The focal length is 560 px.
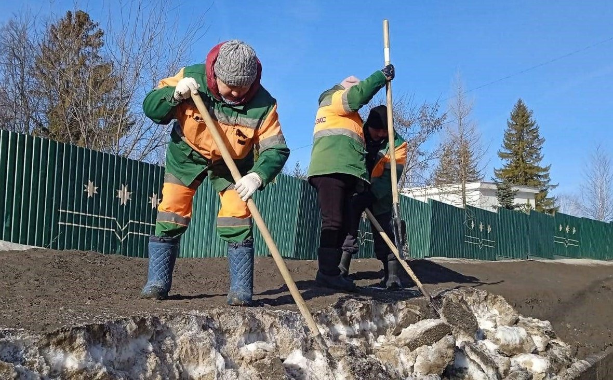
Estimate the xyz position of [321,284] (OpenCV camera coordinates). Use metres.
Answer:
(0.12, 0.75, 4.41)

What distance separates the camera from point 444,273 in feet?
22.5

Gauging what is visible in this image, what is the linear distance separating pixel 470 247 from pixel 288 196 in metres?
7.87

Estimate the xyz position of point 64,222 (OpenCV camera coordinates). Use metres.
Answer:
(-2.92, 0.39, 6.77)

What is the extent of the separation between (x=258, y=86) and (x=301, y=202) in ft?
21.3

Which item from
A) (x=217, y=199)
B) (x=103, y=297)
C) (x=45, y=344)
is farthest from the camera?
(x=217, y=199)

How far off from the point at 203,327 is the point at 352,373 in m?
0.84

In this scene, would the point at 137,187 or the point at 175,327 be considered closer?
the point at 175,327

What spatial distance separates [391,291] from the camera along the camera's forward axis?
15.9ft

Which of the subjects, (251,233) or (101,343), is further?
(251,233)

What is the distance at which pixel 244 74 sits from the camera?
3.09 meters

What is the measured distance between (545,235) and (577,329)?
1424 centimetres

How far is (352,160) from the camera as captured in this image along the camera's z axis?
4441mm

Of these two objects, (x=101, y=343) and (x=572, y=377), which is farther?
(x=572, y=377)

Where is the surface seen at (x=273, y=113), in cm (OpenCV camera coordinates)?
(-20, -46, 336)

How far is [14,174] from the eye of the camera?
633 centimetres

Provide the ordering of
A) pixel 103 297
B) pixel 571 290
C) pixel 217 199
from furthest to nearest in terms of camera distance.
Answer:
pixel 217 199
pixel 571 290
pixel 103 297

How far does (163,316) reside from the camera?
8.44ft

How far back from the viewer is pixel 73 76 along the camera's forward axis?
46.4 ft

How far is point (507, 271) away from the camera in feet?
27.2

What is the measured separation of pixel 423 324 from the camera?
3.77m

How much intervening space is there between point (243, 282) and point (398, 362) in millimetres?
1106

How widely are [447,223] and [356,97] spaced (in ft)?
36.1
